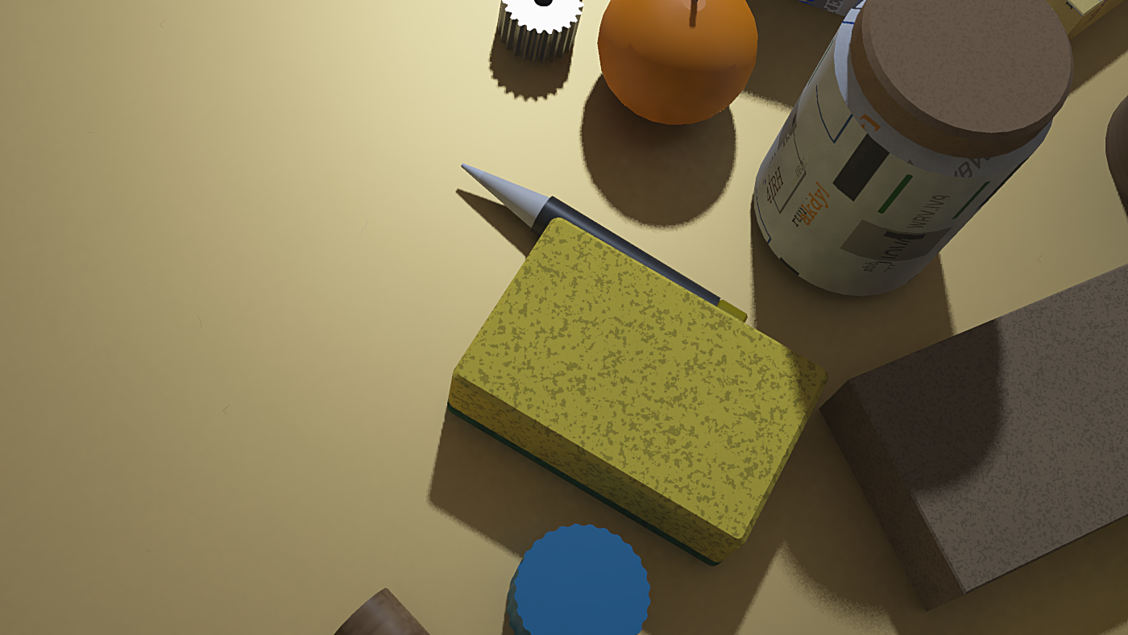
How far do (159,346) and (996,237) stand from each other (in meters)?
0.334

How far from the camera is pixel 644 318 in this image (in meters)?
0.468

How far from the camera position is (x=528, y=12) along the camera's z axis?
1.730 feet

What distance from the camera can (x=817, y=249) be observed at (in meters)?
0.496

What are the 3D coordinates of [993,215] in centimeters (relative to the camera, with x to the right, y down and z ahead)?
(17.8, -4.2, 54.9)

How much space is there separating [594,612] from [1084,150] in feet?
0.991

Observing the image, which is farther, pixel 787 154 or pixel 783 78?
pixel 783 78

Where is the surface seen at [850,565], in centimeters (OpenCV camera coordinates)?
(10.5, 9.1, 48.3)

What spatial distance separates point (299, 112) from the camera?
0.521m

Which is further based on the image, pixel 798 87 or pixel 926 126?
pixel 798 87

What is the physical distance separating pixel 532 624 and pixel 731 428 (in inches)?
3.77

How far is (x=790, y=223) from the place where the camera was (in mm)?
499

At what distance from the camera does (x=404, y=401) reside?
0.483 m

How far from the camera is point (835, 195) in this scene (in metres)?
0.464

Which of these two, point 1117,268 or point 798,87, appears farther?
point 798,87

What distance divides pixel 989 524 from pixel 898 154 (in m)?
0.134

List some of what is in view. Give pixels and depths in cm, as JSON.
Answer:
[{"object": "sponge", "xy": [636, 392], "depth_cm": 45.8}, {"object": "gear", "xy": [539, 27], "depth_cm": 52.5}]

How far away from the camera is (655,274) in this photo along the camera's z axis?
0.476 meters
